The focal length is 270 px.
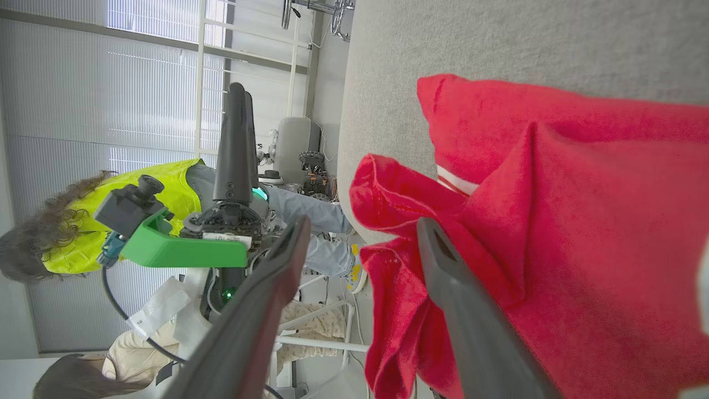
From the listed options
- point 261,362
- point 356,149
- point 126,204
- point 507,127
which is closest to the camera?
point 261,362

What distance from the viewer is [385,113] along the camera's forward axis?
28.2 cm

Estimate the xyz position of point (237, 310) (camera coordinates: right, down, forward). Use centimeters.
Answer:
(-2.9, 2.8, 6.7)

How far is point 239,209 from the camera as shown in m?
0.217

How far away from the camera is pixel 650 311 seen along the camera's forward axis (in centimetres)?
7.8

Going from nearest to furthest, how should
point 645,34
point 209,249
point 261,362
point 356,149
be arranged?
point 261,362, point 645,34, point 209,249, point 356,149

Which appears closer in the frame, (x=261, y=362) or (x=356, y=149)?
(x=261, y=362)

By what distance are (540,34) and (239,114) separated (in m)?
0.191

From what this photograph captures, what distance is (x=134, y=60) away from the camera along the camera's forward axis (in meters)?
2.263

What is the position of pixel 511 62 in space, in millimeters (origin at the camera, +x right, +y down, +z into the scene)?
(81, -70, 138)

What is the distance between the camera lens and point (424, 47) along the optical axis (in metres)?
0.214

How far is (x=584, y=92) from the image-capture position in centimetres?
10.6

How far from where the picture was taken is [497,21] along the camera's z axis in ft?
0.480

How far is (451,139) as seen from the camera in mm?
153

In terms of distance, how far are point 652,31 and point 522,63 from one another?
52mm

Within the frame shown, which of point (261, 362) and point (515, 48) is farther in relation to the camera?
point (515, 48)

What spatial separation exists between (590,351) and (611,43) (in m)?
0.113

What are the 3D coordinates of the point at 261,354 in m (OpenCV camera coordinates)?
(-0.023, 0.038, 0.066)

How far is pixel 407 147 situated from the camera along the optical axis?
9.36 inches

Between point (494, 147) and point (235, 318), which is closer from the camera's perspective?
point (235, 318)

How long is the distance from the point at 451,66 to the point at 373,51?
16.5cm

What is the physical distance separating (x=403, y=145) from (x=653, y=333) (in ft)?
0.643

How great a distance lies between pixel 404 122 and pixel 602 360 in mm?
203
